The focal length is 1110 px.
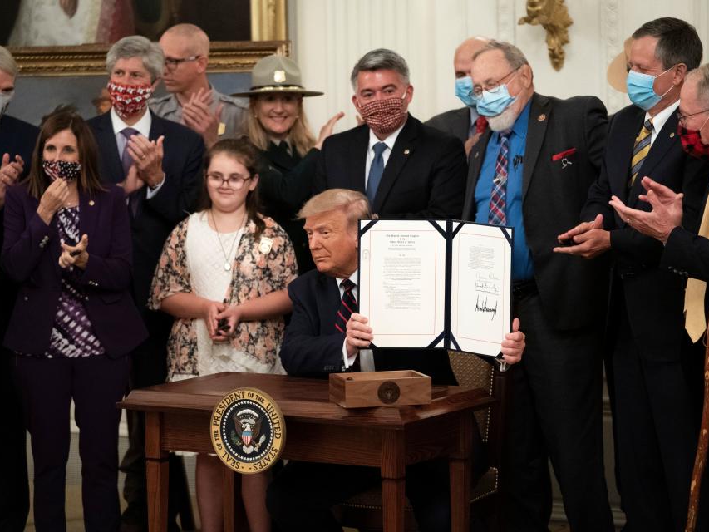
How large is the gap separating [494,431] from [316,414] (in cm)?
98

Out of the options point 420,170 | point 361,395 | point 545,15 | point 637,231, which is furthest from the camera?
point 545,15

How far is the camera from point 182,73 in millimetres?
6021

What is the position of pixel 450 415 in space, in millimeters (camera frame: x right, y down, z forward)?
(315, 492, 3664)

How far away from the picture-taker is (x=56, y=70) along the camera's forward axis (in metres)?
6.46

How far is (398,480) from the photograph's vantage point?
343cm

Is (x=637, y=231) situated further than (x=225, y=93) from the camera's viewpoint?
No

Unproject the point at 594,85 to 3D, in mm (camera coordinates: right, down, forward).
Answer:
(1293, -973, 5988)

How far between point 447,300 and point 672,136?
119 centimetres

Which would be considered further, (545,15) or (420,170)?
(545,15)

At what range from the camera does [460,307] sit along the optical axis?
12.3 ft

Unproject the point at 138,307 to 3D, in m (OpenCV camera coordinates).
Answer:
(-1.00, 0.19, 5.11)

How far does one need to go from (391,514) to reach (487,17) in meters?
3.48

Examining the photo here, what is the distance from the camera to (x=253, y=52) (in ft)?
20.5

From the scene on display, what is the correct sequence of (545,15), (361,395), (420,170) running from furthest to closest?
(545,15), (420,170), (361,395)

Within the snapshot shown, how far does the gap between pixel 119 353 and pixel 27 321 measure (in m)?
0.40

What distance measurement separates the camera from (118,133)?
527 cm

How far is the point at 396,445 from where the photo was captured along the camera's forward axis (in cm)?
342

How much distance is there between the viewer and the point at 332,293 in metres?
4.20

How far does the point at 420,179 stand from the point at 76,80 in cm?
257

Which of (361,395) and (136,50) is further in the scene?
(136,50)

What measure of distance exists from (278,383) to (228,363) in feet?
2.83

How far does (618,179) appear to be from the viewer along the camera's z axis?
439cm
